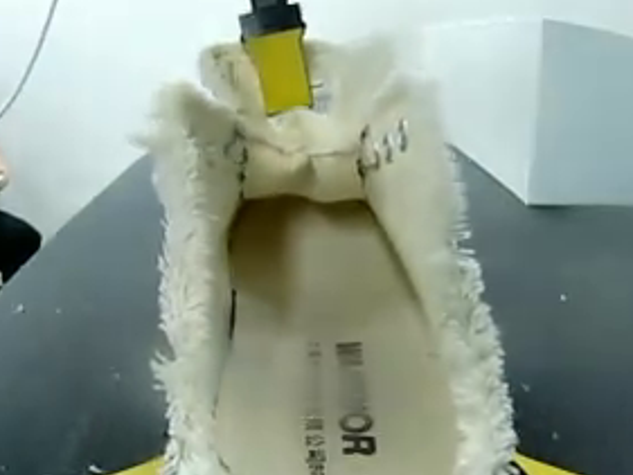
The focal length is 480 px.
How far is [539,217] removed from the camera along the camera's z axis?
1.007 feet

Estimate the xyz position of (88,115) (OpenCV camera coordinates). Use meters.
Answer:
(-0.763, -0.426, 1.440)

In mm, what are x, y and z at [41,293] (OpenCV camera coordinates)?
(-158, 27, 240)

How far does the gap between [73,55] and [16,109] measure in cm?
29.3

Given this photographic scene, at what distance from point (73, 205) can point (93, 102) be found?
407 mm

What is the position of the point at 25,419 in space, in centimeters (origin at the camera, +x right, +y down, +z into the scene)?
(-11.2, 6.4, 14.6)

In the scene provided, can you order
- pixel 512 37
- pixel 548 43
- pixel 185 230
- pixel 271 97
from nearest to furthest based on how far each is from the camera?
pixel 185 230 → pixel 271 97 → pixel 548 43 → pixel 512 37

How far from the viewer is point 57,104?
1.408 meters

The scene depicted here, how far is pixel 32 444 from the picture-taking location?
13.5cm

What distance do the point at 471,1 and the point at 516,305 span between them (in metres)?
1.379

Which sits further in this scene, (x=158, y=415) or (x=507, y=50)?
(x=507, y=50)

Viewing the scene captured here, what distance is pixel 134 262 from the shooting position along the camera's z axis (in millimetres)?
269

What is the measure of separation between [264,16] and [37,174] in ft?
5.520

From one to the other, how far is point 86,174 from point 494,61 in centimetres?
151.8

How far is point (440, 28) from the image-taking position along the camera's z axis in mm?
517

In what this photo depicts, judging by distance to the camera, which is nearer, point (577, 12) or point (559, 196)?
point (559, 196)

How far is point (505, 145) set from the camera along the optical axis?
0.364 meters

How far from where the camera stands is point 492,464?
0.076 m

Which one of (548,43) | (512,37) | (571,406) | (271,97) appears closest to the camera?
(571,406)

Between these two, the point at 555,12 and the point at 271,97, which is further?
the point at 555,12

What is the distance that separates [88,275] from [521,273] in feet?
0.793

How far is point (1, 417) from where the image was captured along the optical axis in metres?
0.147

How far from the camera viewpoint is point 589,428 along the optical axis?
130 millimetres
